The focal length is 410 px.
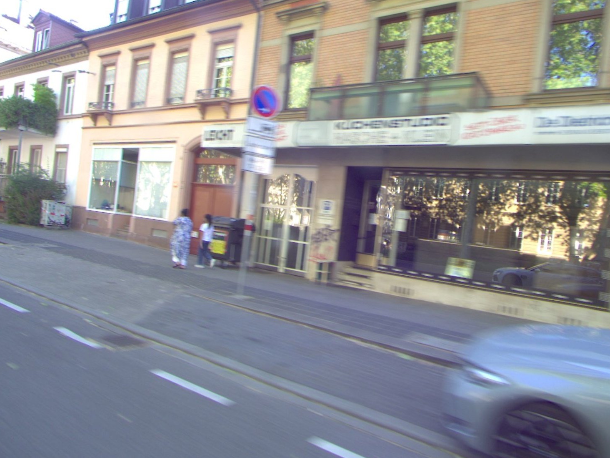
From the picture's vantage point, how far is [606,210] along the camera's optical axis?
27.4 feet

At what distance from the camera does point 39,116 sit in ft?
66.4

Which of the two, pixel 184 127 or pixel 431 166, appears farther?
pixel 184 127

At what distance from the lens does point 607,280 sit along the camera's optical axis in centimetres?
759

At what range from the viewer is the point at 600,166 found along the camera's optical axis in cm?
780

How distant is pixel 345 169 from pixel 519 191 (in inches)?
187

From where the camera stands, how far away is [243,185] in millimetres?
13377

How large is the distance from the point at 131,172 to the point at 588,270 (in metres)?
16.8

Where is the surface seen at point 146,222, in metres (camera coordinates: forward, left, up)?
(16.20, 6.05, 0.22)

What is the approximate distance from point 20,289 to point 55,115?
1614 cm

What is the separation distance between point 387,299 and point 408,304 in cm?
69

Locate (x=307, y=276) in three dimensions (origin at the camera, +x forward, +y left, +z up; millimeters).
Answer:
(11680, -76, -1309)

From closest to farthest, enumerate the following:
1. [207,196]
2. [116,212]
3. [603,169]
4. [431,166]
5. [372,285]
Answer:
1. [603,169]
2. [431,166]
3. [372,285]
4. [207,196]
5. [116,212]

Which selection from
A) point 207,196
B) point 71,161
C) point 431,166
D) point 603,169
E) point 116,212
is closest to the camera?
point 603,169

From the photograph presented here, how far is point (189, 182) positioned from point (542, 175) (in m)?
11.4

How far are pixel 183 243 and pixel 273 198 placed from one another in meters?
3.31

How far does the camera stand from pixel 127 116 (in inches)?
687

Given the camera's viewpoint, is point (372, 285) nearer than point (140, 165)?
Yes

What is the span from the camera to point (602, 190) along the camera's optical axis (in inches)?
360

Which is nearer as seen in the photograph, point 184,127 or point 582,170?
point 582,170

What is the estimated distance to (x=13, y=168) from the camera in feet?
66.6

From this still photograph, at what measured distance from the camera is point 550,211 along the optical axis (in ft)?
47.3

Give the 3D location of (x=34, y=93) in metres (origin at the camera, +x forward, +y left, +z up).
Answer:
(20.54, 12.76, 6.13)
